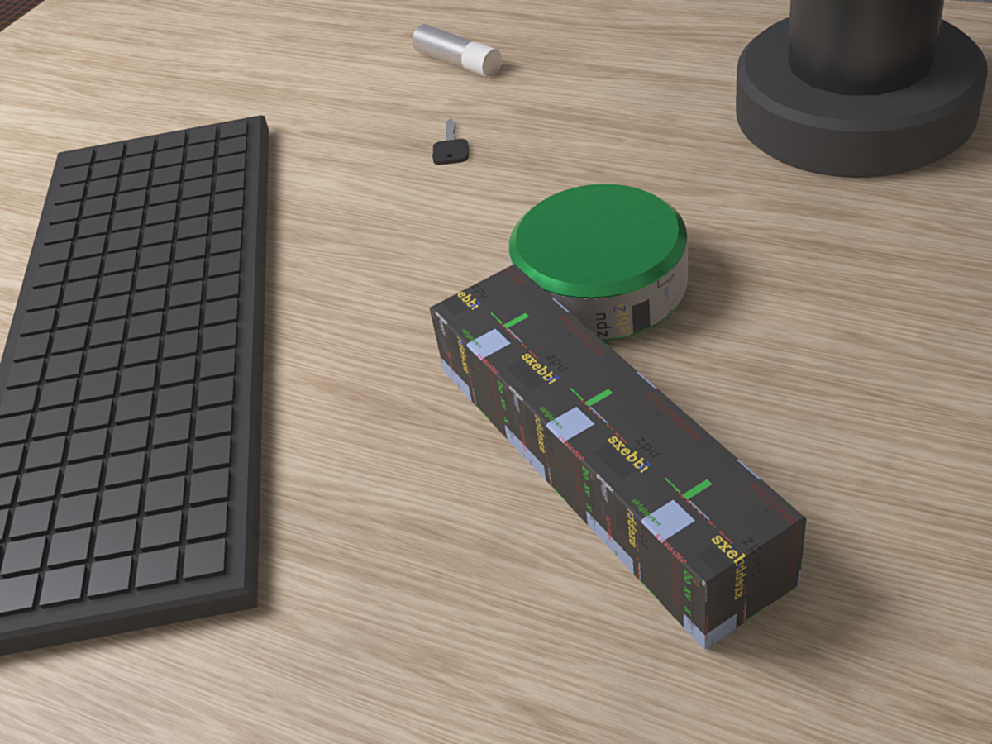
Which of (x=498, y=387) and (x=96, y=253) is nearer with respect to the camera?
(x=498, y=387)

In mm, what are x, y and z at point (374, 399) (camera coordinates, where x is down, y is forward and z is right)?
(13, 516, -57)

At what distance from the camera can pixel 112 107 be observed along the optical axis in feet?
2.443

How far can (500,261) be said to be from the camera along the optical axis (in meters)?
0.576

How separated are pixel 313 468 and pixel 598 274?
154 mm

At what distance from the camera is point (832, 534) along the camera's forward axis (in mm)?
431

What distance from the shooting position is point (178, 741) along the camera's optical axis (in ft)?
1.324

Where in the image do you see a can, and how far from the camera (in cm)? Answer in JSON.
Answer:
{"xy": [606, 255], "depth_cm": 51.3}

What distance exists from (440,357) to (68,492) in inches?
6.92

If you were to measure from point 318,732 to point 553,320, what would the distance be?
0.192m

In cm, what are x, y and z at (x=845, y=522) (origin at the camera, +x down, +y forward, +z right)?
(5.9, 43.4, 13.6)

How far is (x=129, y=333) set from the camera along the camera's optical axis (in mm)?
546

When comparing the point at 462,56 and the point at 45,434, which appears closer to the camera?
the point at 45,434

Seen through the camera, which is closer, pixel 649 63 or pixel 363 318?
pixel 363 318

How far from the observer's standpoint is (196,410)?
19.89 inches

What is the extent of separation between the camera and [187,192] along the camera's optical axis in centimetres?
62.9

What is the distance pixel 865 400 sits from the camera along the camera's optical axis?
0.477 meters

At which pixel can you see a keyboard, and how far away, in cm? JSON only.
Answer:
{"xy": [136, 390], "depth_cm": 51.7}

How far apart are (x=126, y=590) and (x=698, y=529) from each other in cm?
22.3
